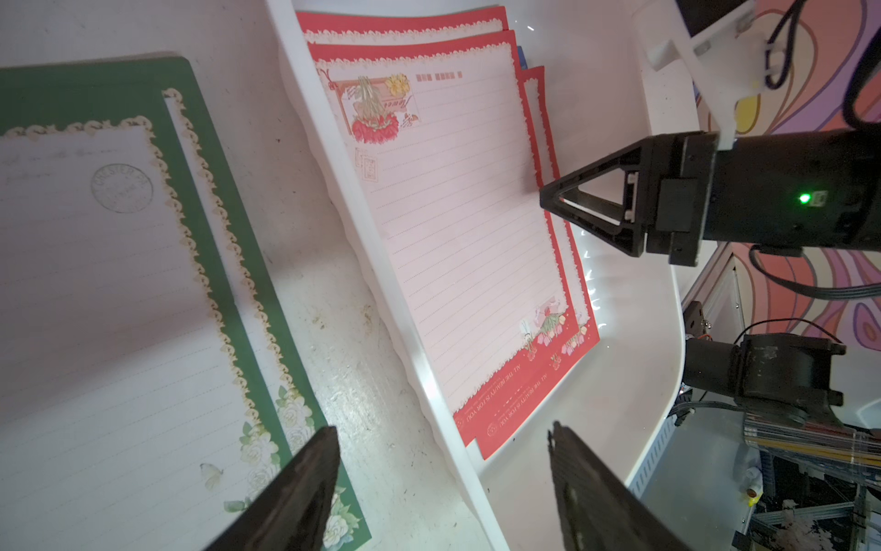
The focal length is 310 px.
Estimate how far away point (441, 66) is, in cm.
21.3
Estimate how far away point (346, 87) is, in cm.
17.8
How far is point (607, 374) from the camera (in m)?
0.302
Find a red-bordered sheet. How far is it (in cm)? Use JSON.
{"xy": [387, 104], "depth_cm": 19.2}
